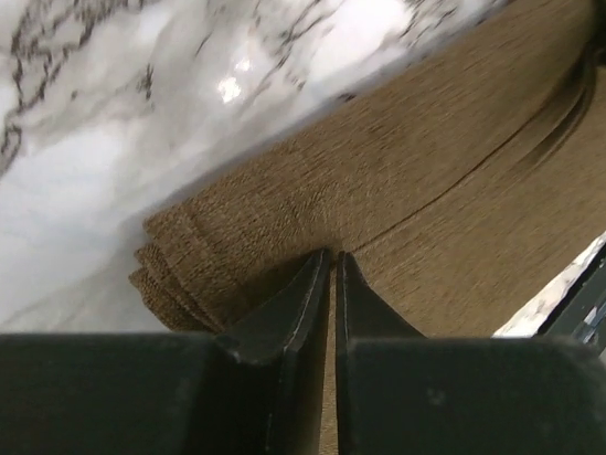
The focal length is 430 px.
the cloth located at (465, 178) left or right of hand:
right
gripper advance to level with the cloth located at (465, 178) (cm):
4.7
